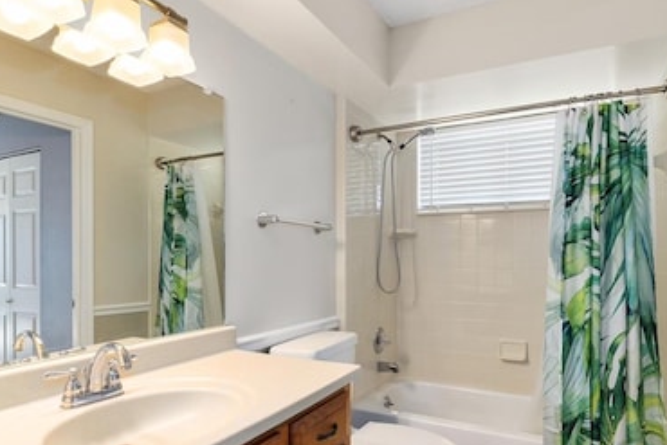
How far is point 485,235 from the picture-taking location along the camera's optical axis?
9.15 feet

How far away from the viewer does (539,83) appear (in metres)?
2.31

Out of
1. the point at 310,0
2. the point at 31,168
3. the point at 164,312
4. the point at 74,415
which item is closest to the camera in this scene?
the point at 74,415

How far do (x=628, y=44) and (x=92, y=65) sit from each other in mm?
2034

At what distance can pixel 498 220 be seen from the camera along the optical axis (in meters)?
2.76

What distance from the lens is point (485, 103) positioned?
2612mm

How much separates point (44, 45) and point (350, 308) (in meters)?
1.76

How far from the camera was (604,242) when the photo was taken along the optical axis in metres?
1.88

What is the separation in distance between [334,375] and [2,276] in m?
0.88

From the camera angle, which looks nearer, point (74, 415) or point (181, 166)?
point (74, 415)

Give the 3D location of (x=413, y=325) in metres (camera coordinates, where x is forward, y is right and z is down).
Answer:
(2.95, 0.56, 0.73)

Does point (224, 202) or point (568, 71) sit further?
point (568, 71)

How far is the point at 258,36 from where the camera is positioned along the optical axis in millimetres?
1877

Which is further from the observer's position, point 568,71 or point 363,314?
point 363,314

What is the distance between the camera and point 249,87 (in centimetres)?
185

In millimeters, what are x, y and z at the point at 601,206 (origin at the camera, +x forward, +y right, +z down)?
(1903, 1172, -60)

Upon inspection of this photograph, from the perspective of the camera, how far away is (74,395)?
3.26 ft

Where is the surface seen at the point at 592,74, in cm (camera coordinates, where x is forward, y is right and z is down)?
(219, 126, -70)

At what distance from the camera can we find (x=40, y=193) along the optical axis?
117 centimetres

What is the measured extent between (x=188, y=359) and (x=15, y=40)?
0.99 meters

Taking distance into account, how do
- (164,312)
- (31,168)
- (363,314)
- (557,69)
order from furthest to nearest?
(363,314) > (557,69) > (164,312) > (31,168)

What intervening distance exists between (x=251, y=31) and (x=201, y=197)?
0.72 meters

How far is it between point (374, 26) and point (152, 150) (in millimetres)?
1299
